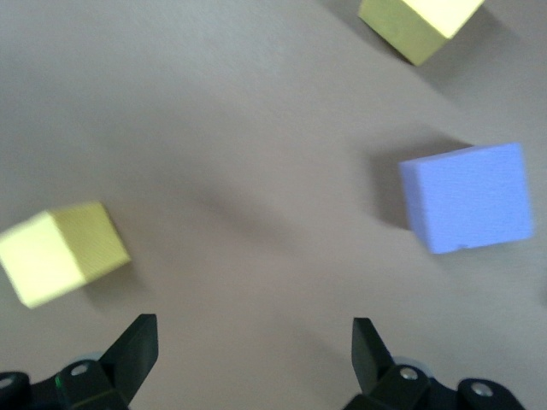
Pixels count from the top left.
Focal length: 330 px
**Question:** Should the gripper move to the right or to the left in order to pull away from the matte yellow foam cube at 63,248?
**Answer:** Right

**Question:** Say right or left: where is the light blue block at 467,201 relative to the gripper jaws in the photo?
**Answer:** Right

